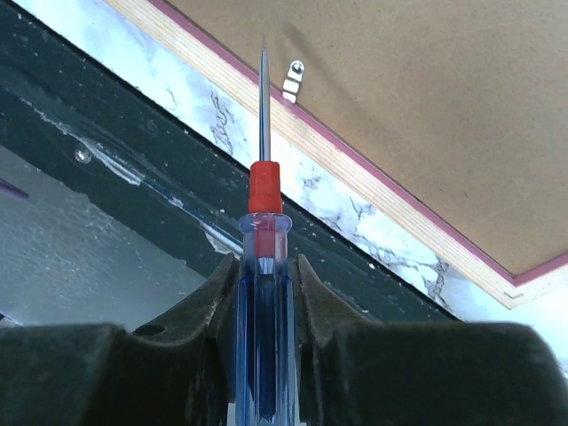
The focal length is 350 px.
Okay, the point at (165, 143) versus the point at (440, 145): which one's closer to the camera?
a: the point at (440, 145)
b: the point at (165, 143)
a
Could you estimate how far the point at (471, 117) is from the camera?
a: 10.3 cm
b: 16.5 cm
b
Okay, how far behind the point at (351, 331) does the point at (243, 360) sit?
a: 6.5 cm
b: 3.3 cm
a
Need depth of the point at (247, 50) from the camera.
a: 17.8 cm
b: 37.5 cm
a
What distance separates the point at (299, 97) from the camera?
a: 18.4 cm
b: 31.5 cm
a
Report the point-to-point distance between the point at (247, 50) and the point at (243, 360).
a: 14.9 cm
b: 9.9 cm
a
